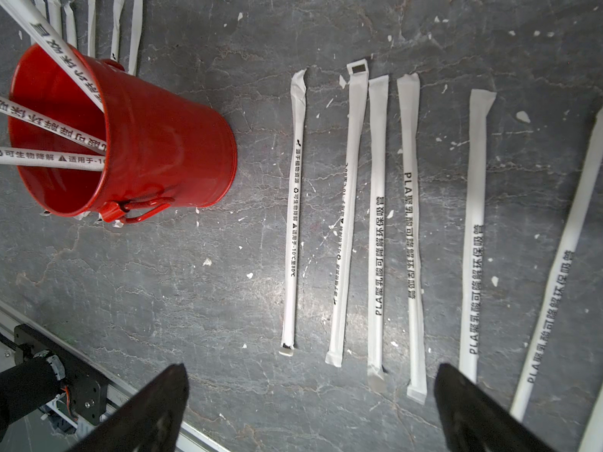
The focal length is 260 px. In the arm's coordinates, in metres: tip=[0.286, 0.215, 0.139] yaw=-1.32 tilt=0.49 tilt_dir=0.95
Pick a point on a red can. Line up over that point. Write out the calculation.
Red can: at (171, 145)
Going straight down, the gripper lands at: (366, 280)
Offset right in the picture ≈ -0.124 m
Offset up in the picture ≈ 0.096 m
Picture right, in the arm's axes = (cos(yaw), sin(yaw)) = (cos(-1.32), sin(-1.32)) = (0.248, -0.969)
Picture up, in the arm's axes = (-sin(yaw), cos(yaw)) = (0.969, 0.248)
Move = offset right × picture right + offset up × picture up = -0.124 × (0.248, -0.969) + 0.096 × (0.969, 0.248) = (0.062, 0.144) m
Target = tip + move = (0.286, 0.215) + (0.062, 0.144) = (0.348, 0.359) m
Length of the move = √(0.062² + 0.144²) = 0.157 m
Lined up before the move (within 0.02 m)? 0.157 ≥ 0.02, so no
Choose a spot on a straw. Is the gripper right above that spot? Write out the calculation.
Straw: at (97, 144)
Going straight down, the gripper lands at: (366, 280)
Offset right in the picture ≈ -0.166 m
Offset up in the picture ≈ 0.095 m
Picture right, in the arm's axes = (cos(yaw), sin(yaw)) = (cos(-1.32), sin(-1.32)) = (0.248, -0.969)
Picture up, in the arm's axes = (-sin(yaw), cos(yaw)) = (0.969, 0.248)
Move = offset right × picture right + offset up × picture up = -0.166 × (0.248, -0.969) + 0.095 × (0.969, 0.248) = (0.051, 0.184) m
Target = tip + move = (0.286, 0.215) + (0.051, 0.184) = (0.337, 0.399) m
Length of the move = √(0.051² + 0.184²) = 0.191 m
Lined up (within 0.02 m)? 0.191 ≥ 0.02, so no
